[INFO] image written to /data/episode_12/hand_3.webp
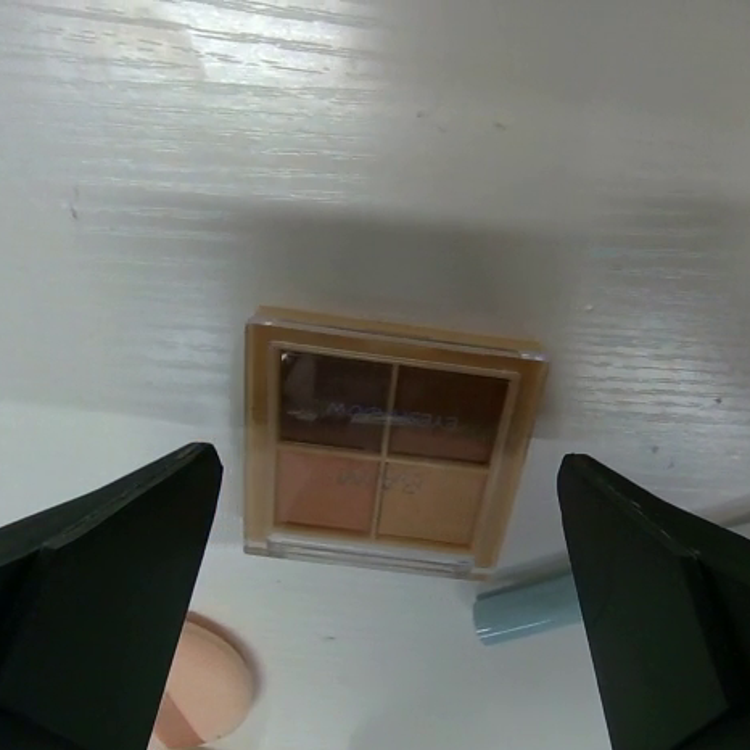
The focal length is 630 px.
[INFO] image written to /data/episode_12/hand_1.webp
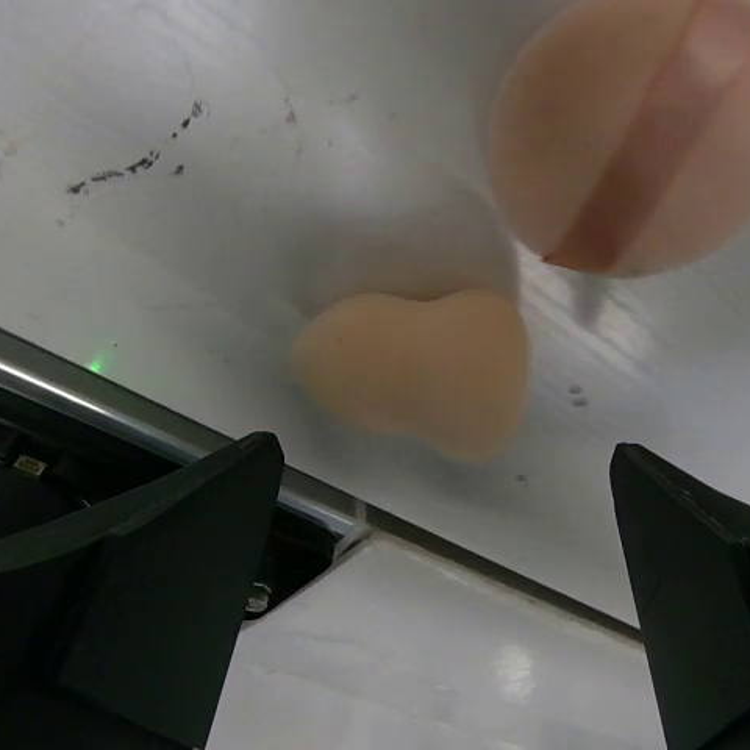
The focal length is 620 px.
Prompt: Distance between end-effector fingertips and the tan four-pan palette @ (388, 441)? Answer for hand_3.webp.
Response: 0.8 cm

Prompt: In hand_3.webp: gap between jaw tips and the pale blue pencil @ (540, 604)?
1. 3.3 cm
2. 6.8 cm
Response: 2

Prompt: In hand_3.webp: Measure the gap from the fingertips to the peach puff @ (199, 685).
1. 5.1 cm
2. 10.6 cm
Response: 2

